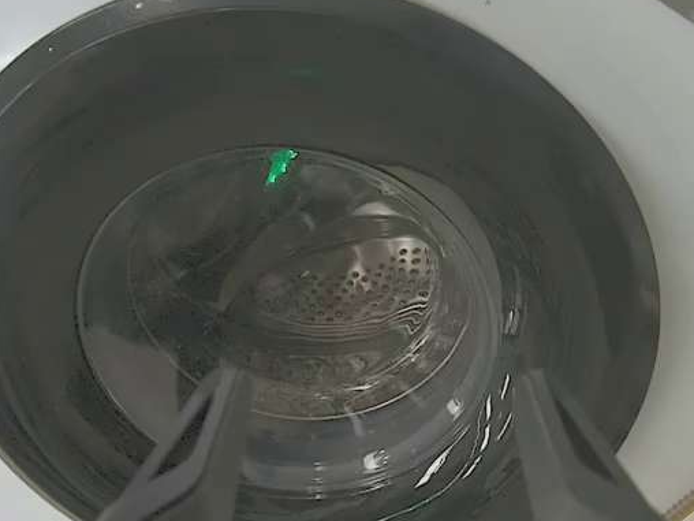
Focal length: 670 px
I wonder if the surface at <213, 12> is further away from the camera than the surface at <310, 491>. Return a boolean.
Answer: False
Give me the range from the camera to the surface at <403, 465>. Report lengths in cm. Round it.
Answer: 50
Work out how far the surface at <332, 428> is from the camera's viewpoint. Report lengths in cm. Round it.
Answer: 53
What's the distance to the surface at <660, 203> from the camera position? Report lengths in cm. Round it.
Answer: 41
